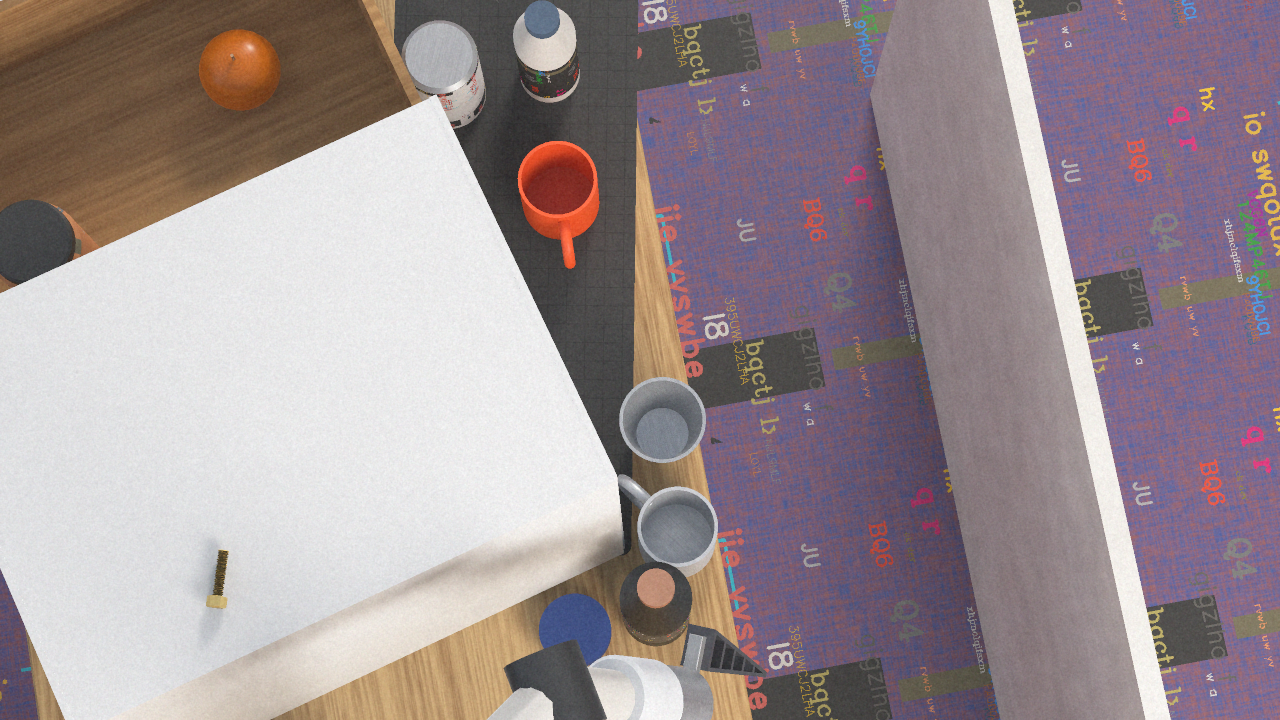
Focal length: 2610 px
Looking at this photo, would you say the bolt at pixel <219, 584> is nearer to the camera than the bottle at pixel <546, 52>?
Yes
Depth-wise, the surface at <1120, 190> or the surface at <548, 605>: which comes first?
The surface at <548, 605>
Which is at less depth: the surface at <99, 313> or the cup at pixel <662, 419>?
The surface at <99, 313>
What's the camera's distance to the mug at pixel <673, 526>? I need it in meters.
2.29m
